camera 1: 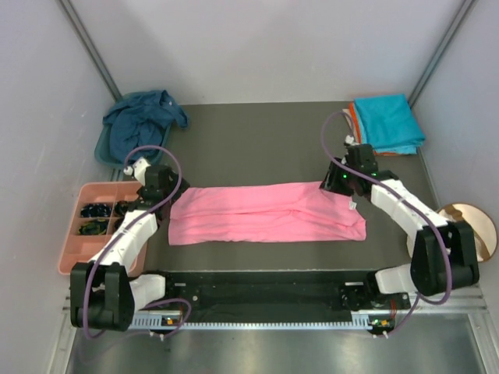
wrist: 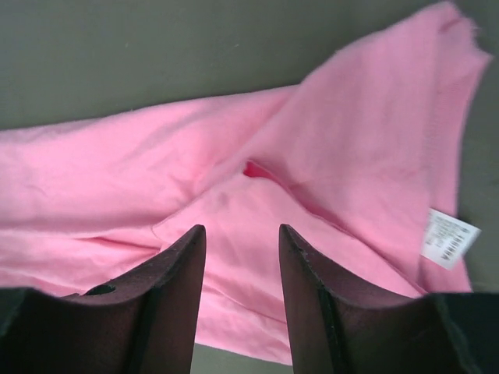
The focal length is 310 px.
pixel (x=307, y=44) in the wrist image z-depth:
7.5 inches
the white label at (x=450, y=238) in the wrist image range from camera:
7.2 inches
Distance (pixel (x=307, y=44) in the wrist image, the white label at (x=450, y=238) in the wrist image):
5.8 inches
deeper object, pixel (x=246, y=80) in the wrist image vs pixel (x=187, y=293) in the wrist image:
Pixel (x=246, y=80) in the wrist image
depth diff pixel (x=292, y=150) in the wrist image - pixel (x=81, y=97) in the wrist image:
-3.1 inches
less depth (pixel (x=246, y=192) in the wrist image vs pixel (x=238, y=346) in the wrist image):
Pixel (x=246, y=192) in the wrist image
